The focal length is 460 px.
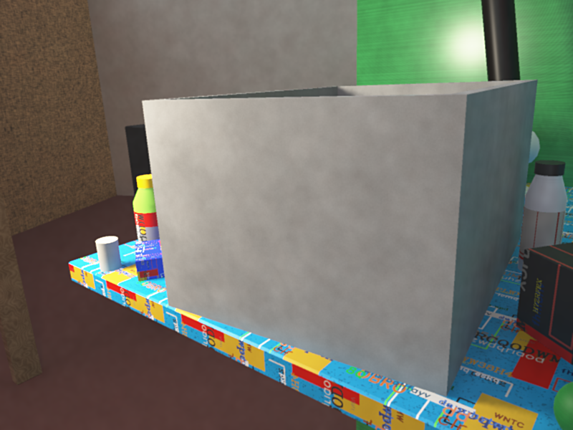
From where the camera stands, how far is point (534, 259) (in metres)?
0.40

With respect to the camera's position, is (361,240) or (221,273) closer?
(361,240)

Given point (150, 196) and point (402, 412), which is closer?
point (402, 412)

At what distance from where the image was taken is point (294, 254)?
0.39m

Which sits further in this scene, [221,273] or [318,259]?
[221,273]

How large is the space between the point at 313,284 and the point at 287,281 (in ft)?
0.09

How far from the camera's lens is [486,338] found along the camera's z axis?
0.41 metres

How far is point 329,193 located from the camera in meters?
0.35

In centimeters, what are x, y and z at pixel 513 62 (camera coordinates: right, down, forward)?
(37.2, -24.9, 74.5)

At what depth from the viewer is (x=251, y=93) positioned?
21.95 inches

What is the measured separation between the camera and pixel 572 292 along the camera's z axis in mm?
363

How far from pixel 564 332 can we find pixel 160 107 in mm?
405

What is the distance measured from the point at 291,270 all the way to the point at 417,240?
117 millimetres

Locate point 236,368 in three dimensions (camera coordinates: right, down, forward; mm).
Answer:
(-204, 631, 1868)

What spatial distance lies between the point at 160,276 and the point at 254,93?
25.8 cm

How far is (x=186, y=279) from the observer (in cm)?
47.4

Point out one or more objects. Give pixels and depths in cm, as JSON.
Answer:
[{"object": "bottle", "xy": [543, 208], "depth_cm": 51.3}, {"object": "cylinder", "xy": [109, 254], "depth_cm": 59.7}]

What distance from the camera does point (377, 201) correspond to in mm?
331
